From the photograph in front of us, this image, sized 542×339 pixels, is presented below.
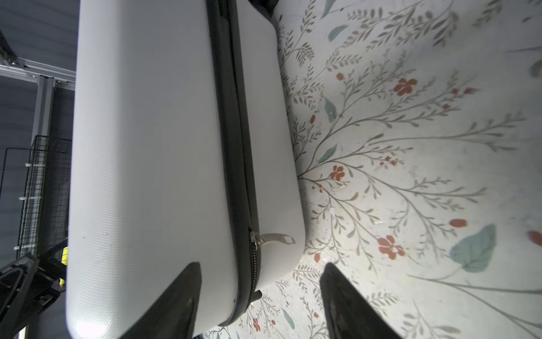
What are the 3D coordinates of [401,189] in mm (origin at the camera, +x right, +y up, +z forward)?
(116, -19, 156)

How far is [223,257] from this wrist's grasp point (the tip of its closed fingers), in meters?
0.051

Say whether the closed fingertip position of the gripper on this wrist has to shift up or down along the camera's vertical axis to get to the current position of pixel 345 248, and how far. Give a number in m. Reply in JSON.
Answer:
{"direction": "down", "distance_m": 0.028}

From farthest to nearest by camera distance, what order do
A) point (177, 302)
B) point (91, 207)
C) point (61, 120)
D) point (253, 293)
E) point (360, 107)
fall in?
1. point (61, 120)
2. point (360, 107)
3. point (253, 293)
4. point (91, 207)
5. point (177, 302)

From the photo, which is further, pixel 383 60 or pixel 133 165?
pixel 383 60

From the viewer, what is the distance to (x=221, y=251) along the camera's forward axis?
0.450ft

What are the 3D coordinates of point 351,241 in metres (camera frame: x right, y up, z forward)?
(0.089, -0.070, 0.187)

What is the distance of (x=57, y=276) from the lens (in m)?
0.304

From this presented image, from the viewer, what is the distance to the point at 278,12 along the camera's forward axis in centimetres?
28.4

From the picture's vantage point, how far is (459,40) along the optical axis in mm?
133

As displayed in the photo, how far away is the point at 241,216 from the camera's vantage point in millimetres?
150

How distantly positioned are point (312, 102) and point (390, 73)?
0.082 m

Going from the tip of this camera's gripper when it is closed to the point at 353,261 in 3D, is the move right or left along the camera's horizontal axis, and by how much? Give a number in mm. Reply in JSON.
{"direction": "right", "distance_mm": 91}

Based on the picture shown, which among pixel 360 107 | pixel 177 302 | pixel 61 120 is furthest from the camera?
pixel 61 120

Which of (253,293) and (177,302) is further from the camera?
(253,293)

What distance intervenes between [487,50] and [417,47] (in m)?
0.040

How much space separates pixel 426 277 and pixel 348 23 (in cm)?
22.6

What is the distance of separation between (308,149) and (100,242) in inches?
8.01

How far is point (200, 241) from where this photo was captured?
12.9cm

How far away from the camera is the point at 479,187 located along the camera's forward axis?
4.85 inches

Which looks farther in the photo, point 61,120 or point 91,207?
point 61,120

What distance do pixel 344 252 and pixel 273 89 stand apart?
0.621 feet

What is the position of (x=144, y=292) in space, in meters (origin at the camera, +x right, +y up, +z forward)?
(-0.066, -0.067, 0.107)

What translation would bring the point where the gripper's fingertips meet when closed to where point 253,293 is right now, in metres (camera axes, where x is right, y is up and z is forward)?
(-0.005, -0.047, 0.060)

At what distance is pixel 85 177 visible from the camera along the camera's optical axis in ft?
0.369

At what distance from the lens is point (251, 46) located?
21.6 centimetres

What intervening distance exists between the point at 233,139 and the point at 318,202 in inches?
4.81
